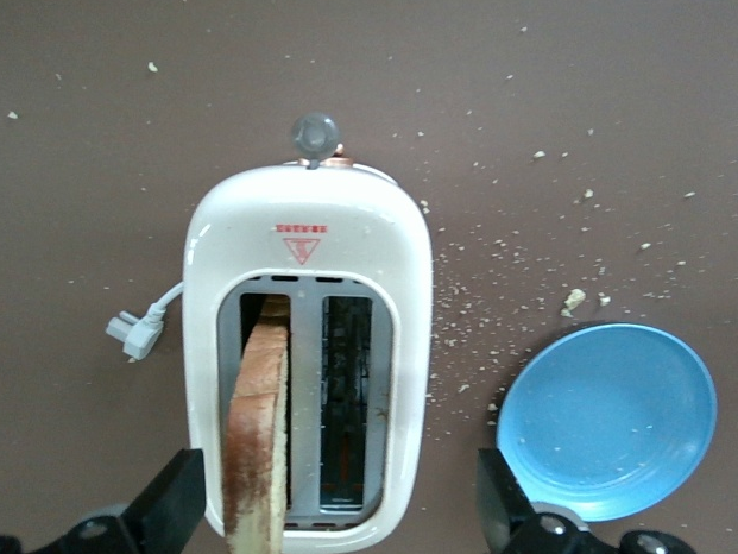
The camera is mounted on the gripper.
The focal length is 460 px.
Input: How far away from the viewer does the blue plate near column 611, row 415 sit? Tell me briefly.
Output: Somewhere near 423 mm.
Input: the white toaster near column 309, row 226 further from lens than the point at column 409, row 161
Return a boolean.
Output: False
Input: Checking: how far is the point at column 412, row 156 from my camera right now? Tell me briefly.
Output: Close to 369 mm.
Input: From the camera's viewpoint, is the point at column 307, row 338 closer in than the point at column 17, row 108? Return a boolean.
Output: True
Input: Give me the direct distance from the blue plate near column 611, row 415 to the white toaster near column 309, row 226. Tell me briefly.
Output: 361 mm or so.
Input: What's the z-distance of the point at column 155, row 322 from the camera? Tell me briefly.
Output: Looks like 374 mm.
